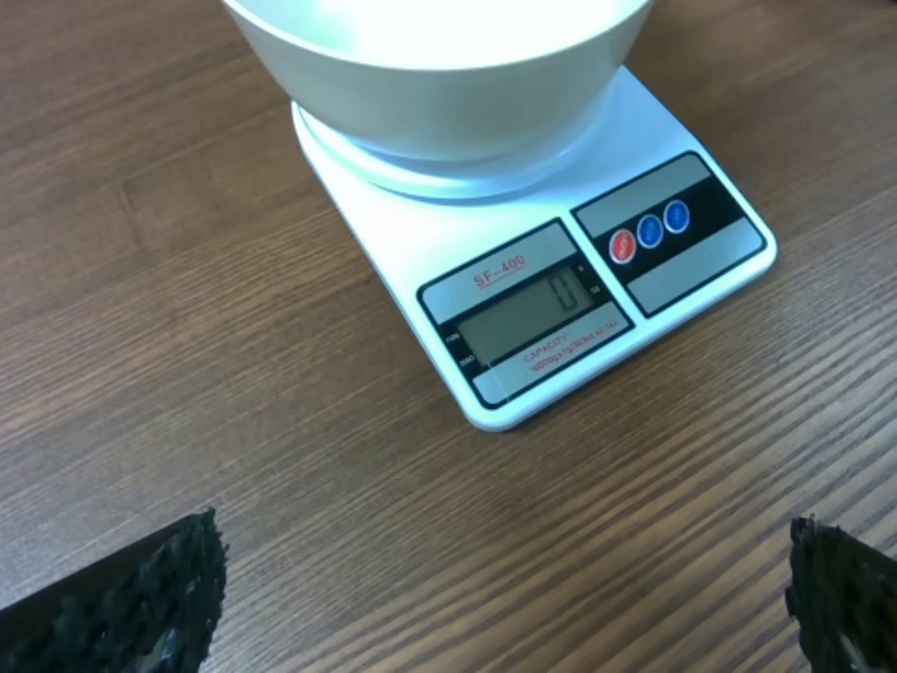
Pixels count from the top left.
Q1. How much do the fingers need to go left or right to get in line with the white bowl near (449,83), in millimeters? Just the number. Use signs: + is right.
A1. -20

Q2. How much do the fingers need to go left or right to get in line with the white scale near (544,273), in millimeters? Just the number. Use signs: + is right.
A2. 11

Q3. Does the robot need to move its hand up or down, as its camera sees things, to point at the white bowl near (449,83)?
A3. up

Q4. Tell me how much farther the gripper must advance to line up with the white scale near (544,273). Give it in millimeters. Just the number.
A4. 157

